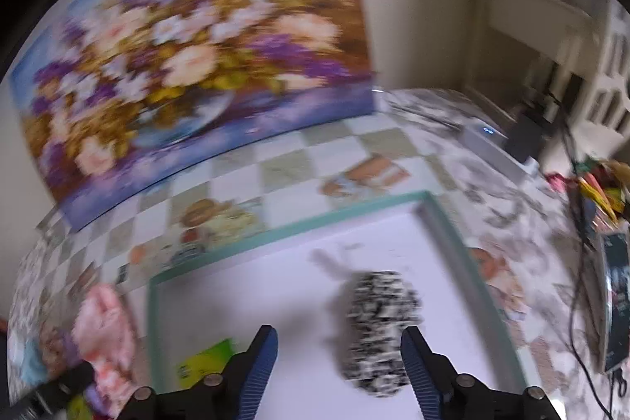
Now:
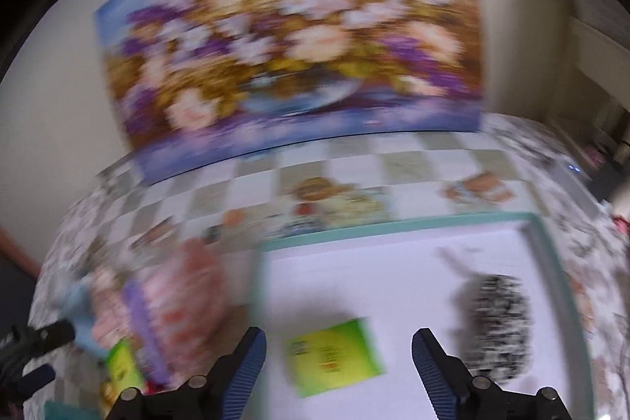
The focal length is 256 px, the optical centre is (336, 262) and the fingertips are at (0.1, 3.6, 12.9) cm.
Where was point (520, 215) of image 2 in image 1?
[411, 196]
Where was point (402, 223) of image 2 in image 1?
[273, 233]
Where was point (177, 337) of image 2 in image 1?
[100, 374]
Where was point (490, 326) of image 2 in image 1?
[362, 333]
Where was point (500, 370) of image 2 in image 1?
[388, 378]
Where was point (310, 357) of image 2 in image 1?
[191, 380]
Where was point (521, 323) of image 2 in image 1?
[397, 326]
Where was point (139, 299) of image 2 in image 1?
[72, 344]
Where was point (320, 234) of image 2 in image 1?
[199, 258]
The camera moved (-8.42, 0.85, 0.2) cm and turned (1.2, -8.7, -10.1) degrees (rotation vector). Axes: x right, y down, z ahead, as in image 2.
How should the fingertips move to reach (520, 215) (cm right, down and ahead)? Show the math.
Match in image 1: (411, 196)
Lens distortion: too large to triangulate
Depth ≈ 21.7 cm
Right of the camera ≈ 19.6 cm
Down from the camera ≈ -4.9 cm
From the fingertips = (right, down, depth) - fingertips = (19.6, -4.9, 21.7) - (0.1, 3.6, 12.9) = (19.5, -8.5, 8.8) cm
Would the fingertips close on that exact spot? no
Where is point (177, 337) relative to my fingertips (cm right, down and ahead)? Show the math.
Match in image 1: (100, 374)
Lens distortion: too large to triangulate
Depth ≈ 17.4 cm
Right of the camera ≈ -13.1 cm
Down from the camera ≈ 6.2 cm
From the fingertips = (right, down, depth) - fingertips = (-13.1, 6.2, 17.4) - (0.1, 3.6, 12.9) = (-13.2, 2.6, 4.5) cm
Would the fingertips close on that exact spot? no
